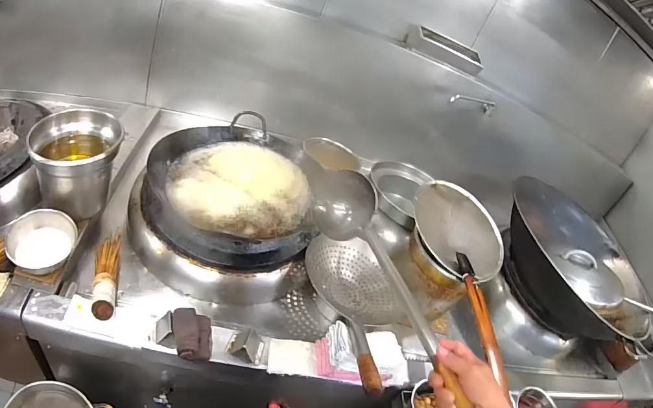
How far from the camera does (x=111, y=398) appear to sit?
921mm

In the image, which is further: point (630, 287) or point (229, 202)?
point (630, 287)

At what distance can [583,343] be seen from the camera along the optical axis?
1167 mm

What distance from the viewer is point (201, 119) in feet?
4.526

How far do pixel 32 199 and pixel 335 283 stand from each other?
0.872 m

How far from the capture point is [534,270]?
44.80 inches

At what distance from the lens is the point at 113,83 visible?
4.198ft

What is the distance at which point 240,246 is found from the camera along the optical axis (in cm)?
85.9

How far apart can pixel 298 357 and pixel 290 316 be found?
0.153 meters

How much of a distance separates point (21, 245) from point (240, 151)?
1.967 ft

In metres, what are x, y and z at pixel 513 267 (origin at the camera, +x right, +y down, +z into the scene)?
(0.619, 0.189, 1.205)

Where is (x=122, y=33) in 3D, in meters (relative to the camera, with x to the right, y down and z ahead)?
(-0.679, -0.617, 1.152)

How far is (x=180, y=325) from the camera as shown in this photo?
680 mm

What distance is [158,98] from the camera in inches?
52.78

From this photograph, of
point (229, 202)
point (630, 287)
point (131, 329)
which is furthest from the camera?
point (630, 287)

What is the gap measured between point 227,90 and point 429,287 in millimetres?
966

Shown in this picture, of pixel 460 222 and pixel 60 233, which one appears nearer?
pixel 60 233

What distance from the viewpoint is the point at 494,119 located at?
1401 millimetres

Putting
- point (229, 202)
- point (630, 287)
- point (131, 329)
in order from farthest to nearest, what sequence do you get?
point (630, 287)
point (229, 202)
point (131, 329)

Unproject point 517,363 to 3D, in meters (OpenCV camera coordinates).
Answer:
(0.625, 0.491, 1.106)

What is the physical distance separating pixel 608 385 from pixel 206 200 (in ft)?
4.860

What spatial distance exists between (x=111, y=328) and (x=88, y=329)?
5.1 centimetres
